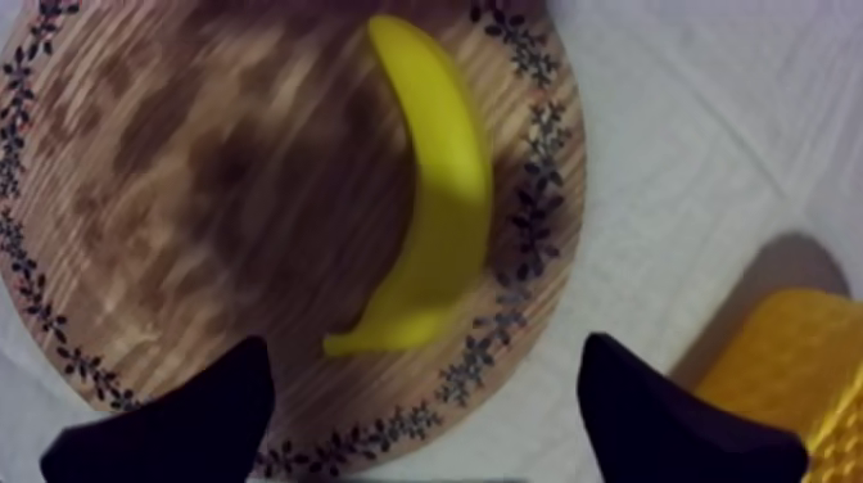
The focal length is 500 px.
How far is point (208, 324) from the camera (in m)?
0.216
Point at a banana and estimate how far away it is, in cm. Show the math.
Location: (409, 314)
Endpoints: (397, 350), (440, 46)
Size in pixels = √((440 − 397)² + (350 − 46)²) = 307 px
Real size ≈ 12.7 cm
Depth = focal length × real size ÷ size in pixels = 500 × 12.7 ÷ 307 = 20.7 cm
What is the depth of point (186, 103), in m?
0.192
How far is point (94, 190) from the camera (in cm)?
19.3
